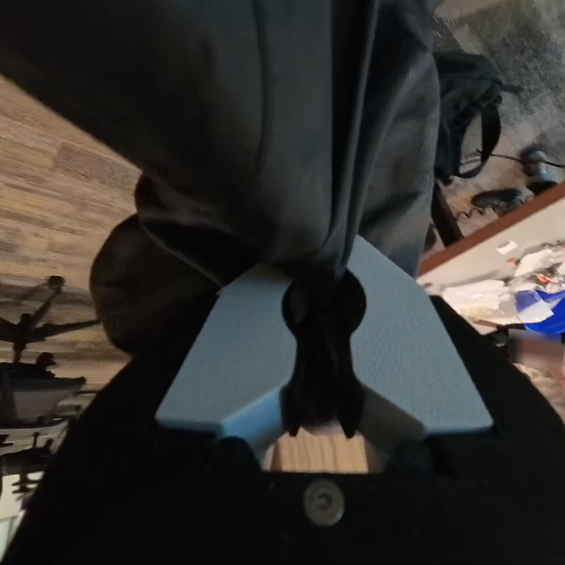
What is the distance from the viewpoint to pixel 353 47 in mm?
81

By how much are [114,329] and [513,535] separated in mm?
144

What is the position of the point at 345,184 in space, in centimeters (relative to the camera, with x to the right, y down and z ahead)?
(1.7, -2.5, 8.6)

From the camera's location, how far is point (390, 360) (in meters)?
0.075

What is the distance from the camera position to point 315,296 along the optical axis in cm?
10.7

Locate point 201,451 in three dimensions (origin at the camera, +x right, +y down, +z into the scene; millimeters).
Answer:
(-13, 28, 65)

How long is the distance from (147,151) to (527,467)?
8.9 cm

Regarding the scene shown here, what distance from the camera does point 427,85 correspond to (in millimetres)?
120

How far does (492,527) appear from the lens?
0.047 metres

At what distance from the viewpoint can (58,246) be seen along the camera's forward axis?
169.0cm

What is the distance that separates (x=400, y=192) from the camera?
5.28 inches

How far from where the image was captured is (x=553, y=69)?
1107mm

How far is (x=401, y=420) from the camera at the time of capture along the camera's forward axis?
0.218ft

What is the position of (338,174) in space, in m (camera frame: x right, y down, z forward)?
(0.015, -0.027, 0.085)

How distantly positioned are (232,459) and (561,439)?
57mm
